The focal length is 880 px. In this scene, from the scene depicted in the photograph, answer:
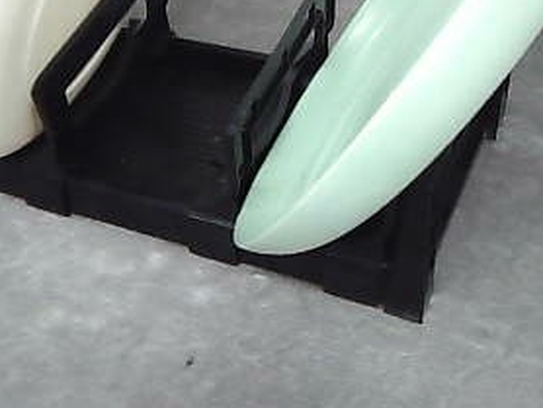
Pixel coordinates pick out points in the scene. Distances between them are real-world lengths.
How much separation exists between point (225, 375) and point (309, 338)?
1.47 inches

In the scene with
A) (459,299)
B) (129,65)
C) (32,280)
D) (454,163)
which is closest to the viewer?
(454,163)

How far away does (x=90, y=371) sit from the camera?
354mm

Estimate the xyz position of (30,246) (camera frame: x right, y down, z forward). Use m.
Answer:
(-0.112, 0.020, 0.401)

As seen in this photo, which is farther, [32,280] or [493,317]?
[32,280]

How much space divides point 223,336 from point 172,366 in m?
0.024

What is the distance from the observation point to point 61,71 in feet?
1.198

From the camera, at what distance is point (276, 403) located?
340 millimetres

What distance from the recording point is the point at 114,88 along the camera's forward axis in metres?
0.430

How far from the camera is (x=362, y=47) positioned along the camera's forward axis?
1.338 ft

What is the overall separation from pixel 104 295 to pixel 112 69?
12.3 cm

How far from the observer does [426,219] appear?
1.035 ft

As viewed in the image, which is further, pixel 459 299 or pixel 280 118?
pixel 280 118

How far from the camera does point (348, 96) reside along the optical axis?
1.291 ft

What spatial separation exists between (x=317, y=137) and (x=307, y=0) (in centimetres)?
5.7

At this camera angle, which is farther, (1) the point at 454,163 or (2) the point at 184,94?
(2) the point at 184,94

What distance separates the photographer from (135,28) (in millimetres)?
451

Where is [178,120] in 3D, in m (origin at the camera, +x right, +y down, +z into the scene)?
(-0.046, -0.042, 0.442)

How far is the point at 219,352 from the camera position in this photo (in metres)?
0.356

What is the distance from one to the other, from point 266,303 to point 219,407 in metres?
0.051

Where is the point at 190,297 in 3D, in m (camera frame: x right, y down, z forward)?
(-0.035, 0.040, 0.375)

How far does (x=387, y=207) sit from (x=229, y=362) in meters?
0.089

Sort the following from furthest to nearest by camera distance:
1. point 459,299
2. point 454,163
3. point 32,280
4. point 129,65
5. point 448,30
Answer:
point 129,65, point 32,280, point 459,299, point 454,163, point 448,30
